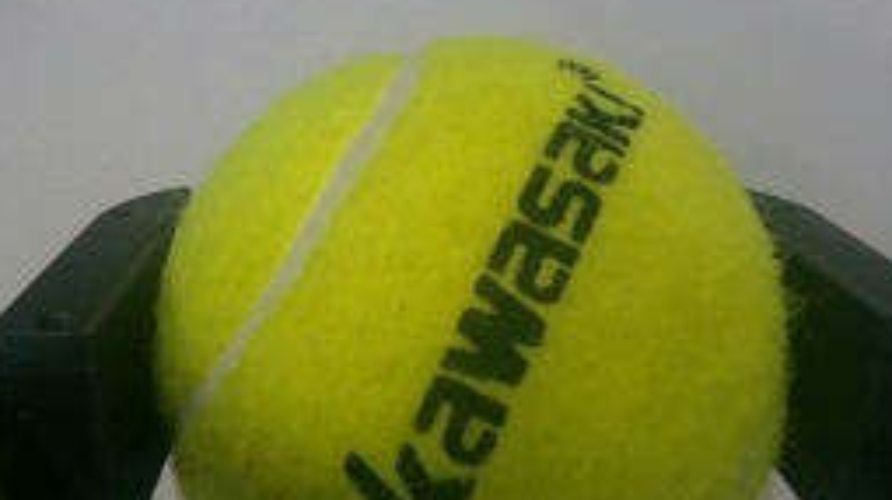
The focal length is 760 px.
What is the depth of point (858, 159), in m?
0.176
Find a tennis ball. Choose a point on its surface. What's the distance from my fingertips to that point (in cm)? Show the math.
Where the fingertips would meet: pixel (454, 299), depth ~ 11.2 cm
Tennis ball: pixel (470, 365), depth ~ 6.4 cm
Forward = object depth - fingertip depth = 6.4 - 11.2 = -4.8 cm
Right of the fingertips ~ -0.2 cm
Down from the fingertips ~ 0.3 cm
Straight-line distance = sqrt(forward**2 + right**2 + down**2) = sqrt((-4.8)**2 + (-0.2)**2 + 0.3**2) = 4.8 cm
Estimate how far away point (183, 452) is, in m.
0.075
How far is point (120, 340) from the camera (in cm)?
7.6
